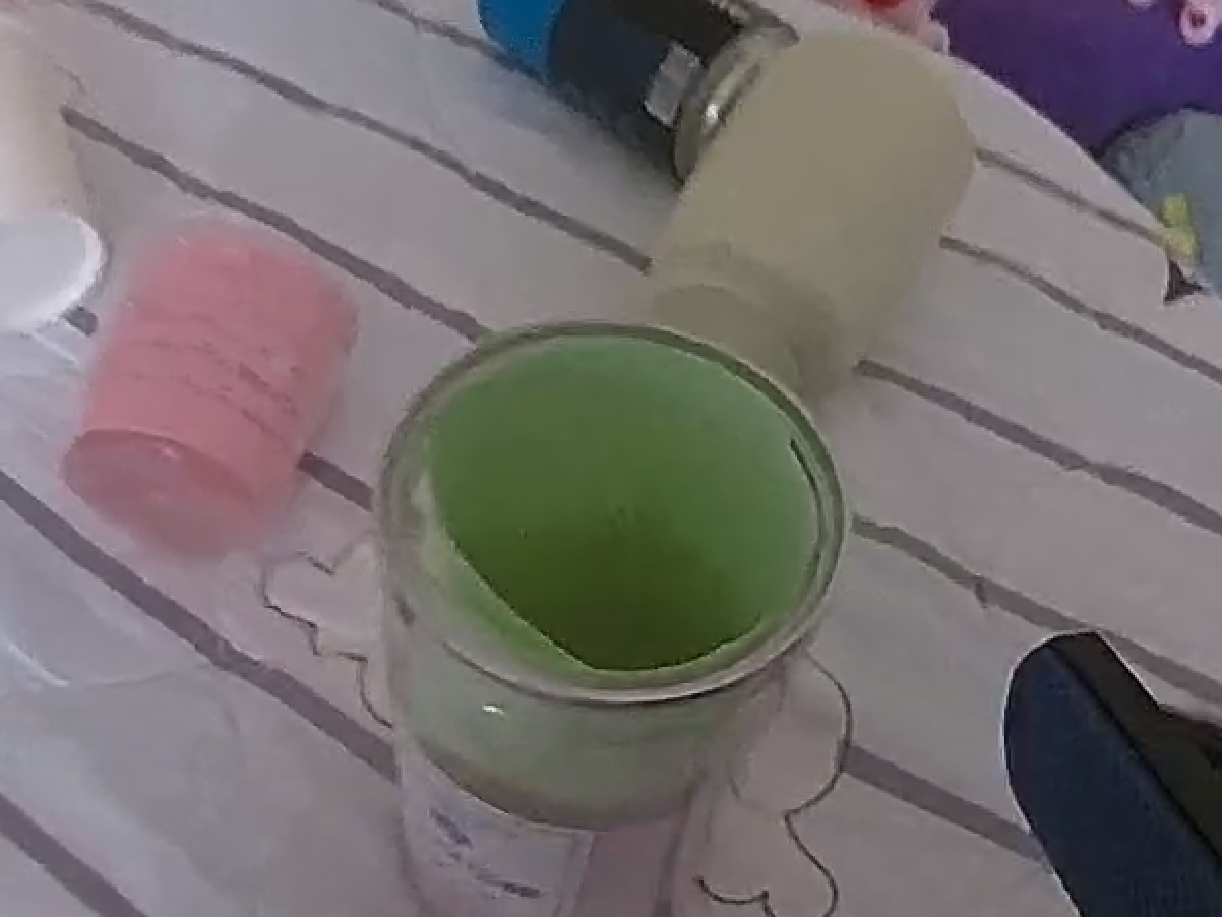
Left/right direction to push the blue-capped bottle to the pink cup: left.
Considering only the image's vertical axis, the way the pink cup lies from the blue-capped bottle is down.
